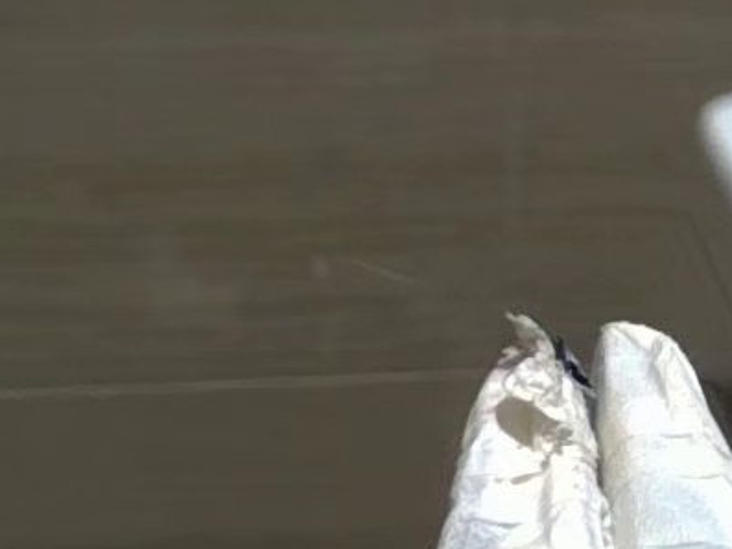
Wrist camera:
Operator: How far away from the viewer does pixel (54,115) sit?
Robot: About 44cm
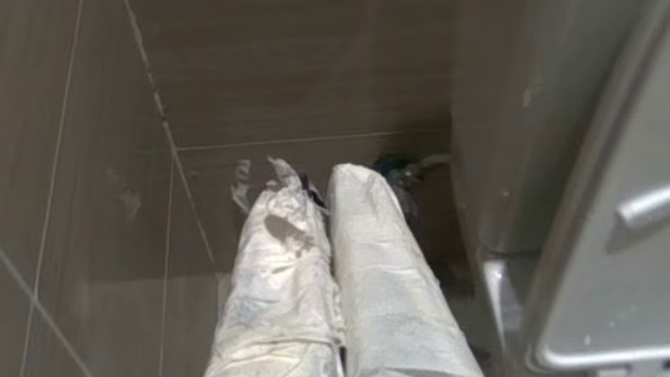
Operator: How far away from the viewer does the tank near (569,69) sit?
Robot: About 42cm
